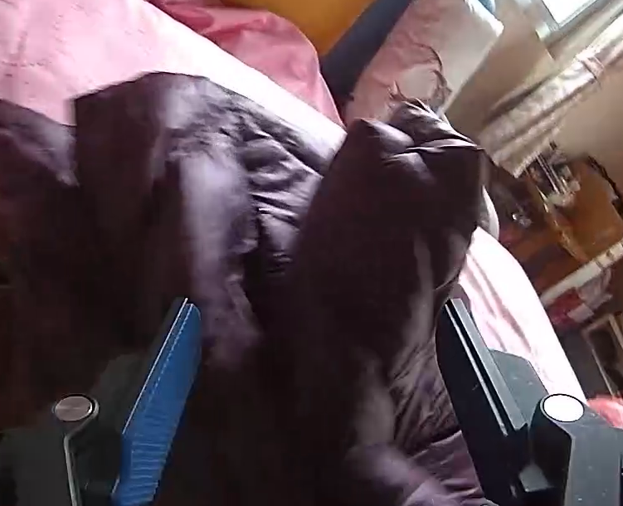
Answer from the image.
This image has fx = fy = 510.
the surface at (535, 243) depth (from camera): 2.04 meters.
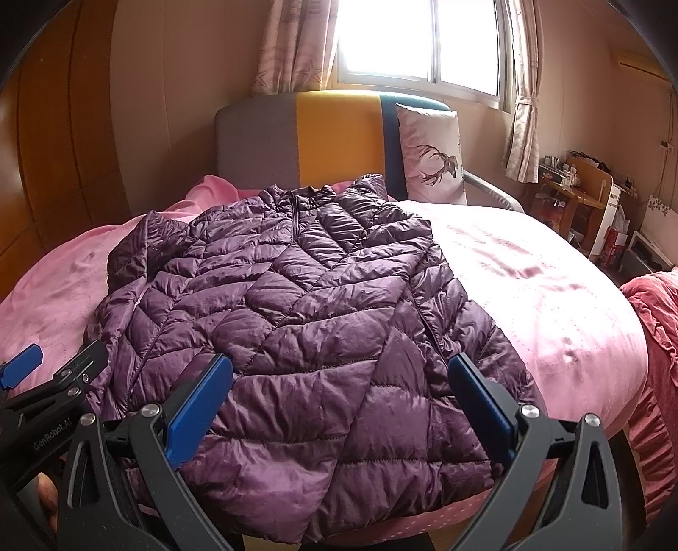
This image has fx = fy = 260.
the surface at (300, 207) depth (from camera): 0.54 meters.
